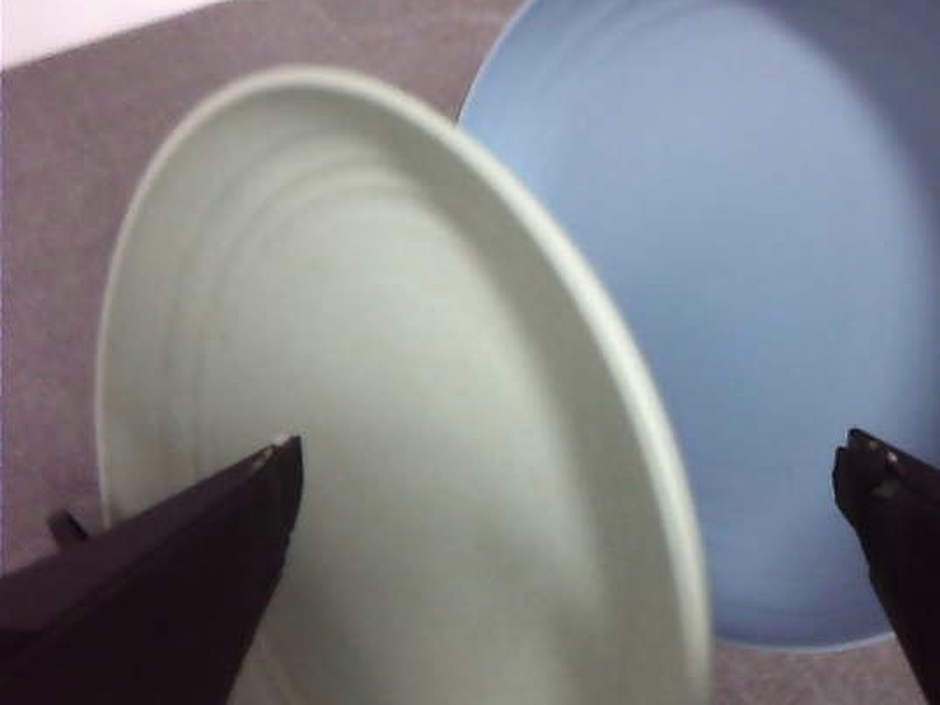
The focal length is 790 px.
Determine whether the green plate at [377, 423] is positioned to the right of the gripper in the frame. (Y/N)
N.

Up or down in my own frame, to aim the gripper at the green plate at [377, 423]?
Down.

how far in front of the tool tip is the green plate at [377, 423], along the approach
5.1 cm.

